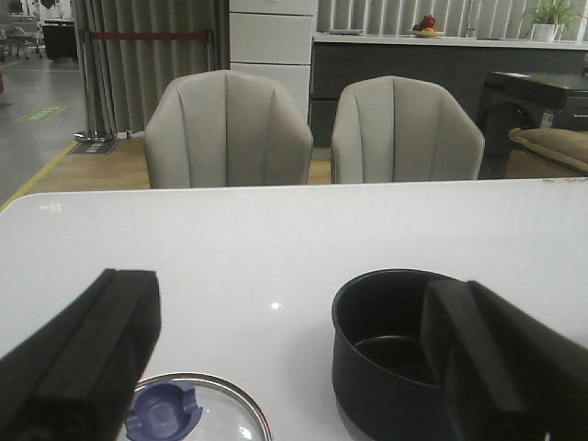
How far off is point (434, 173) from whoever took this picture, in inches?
58 inches
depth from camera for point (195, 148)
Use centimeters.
137 centimeters
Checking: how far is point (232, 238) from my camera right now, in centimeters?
74 centimeters
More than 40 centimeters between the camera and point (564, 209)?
Yep
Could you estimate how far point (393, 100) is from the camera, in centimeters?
148 centimeters
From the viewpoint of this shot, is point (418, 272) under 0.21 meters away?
Nope
